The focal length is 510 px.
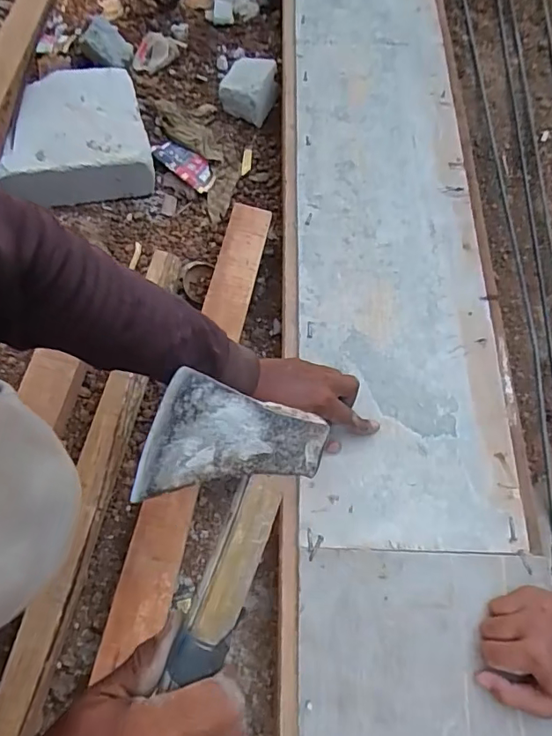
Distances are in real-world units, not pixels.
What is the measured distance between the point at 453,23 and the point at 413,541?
0.94m

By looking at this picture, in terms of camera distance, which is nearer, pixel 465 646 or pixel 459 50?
pixel 465 646

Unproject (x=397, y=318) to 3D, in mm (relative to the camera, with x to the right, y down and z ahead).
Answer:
(153, -62, 654)

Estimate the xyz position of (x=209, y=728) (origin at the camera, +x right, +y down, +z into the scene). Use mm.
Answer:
(-33, 176, 249)

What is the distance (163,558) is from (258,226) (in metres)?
0.46

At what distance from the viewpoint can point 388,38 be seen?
85.5 centimetres

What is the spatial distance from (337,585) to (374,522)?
0.08 meters

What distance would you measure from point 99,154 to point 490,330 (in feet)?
1.98

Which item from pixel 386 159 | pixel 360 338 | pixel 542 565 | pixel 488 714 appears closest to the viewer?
pixel 488 714

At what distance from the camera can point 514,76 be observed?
929mm

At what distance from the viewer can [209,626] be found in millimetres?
264

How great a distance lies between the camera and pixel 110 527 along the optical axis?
1.988 feet

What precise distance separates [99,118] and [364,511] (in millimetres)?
698

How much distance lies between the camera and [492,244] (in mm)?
830

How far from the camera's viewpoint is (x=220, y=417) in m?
0.23

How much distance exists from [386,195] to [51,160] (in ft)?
1.58

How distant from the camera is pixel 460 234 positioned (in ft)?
2.31

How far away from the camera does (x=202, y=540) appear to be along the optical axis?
0.61 m

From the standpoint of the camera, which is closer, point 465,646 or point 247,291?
point 465,646

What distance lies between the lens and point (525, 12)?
0.99m

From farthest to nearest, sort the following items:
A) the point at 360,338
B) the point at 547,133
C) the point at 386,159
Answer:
1. the point at 547,133
2. the point at 386,159
3. the point at 360,338

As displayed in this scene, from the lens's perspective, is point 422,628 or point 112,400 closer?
point 422,628

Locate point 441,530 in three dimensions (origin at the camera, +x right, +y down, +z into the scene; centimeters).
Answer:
(17.6, 17.3, 55.2)
